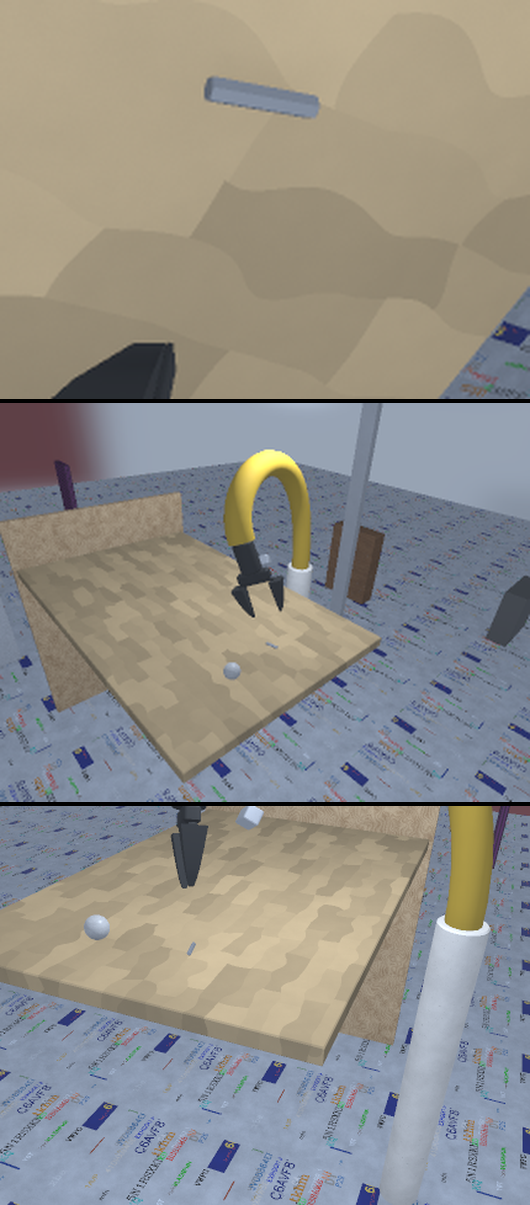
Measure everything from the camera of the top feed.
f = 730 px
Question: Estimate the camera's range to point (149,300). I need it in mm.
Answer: Around 236 mm

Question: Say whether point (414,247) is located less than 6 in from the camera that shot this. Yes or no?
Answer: No

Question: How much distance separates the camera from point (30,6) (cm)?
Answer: Around 17.2 cm

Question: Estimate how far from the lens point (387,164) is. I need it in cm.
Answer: Around 24.1 cm

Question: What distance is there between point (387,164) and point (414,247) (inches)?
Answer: Around 1.7 in

